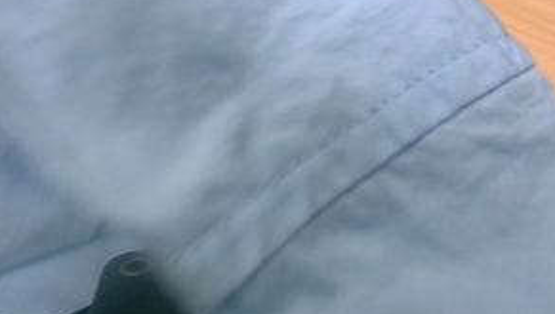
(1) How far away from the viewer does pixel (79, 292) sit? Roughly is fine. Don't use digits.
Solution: Four inches
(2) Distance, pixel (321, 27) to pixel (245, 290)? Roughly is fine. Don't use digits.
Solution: Five inches
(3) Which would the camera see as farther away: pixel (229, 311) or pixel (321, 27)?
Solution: Pixel (321, 27)
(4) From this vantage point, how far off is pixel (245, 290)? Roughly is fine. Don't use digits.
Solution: Four inches
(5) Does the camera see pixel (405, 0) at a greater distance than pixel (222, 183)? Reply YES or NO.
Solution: YES
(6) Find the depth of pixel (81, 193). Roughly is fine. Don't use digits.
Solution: Four inches
